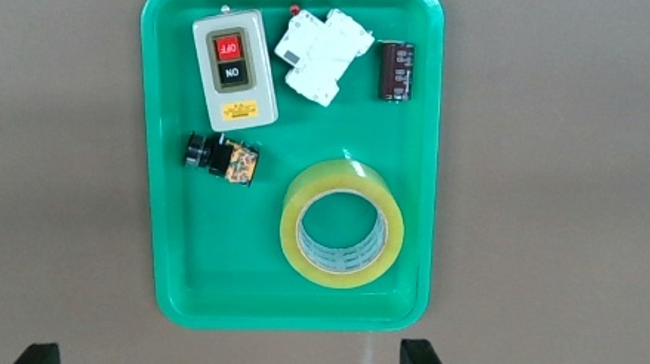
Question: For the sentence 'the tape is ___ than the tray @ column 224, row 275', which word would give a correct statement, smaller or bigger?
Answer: smaller

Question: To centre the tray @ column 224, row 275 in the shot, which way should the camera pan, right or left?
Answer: left

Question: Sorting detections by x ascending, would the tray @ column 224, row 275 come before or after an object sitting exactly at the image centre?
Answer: before

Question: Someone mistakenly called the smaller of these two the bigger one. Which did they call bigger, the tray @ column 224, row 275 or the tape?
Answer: the tape

